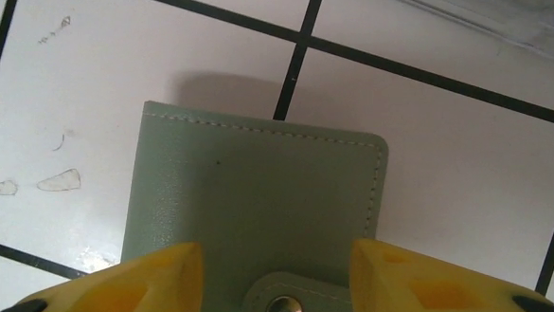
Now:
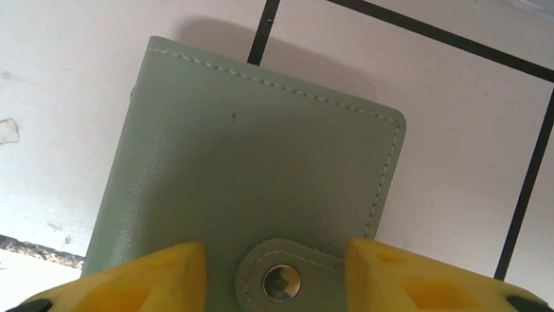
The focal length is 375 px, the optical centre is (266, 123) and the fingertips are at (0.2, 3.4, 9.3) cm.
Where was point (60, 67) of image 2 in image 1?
[113, 125]
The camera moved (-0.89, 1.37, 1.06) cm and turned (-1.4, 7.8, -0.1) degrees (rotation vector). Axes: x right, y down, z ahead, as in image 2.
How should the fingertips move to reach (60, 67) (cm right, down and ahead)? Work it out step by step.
Match in image 1: (113, 125)
Lens distortion: small
Without the rotation = (113, 125) rotated by (1.4, -7.8, 0.1) degrees = (50, 115)
Shift in y = 115 - 67 = 48 px
Pixels from centre = 115 - 123 = -8 px
Depth = (focal length * move down - pixels from centre * move ahead) / shift = (375 * 1.37 - (-8) * 1.06) / 48 = (513.75 - (-8.48)) / 48 = 522.23 / 48 = 10.9 cm
Right of the camera = (x - centre x) * depth / focal length = (60 - 266) * 10.9 / 375 = -6.0 cm
Down from the camera = (y - centre y) * depth / focal length = (67 - 123) * 10.9 / 375 = -1.6 cm
Offset = (right, down, depth) - fingertips = (-6.0, -1.6, 10.9) - (0.2, 3.4, 9.3) = (-6.2, -5.0, 1.6) cm
Between the fingers? no
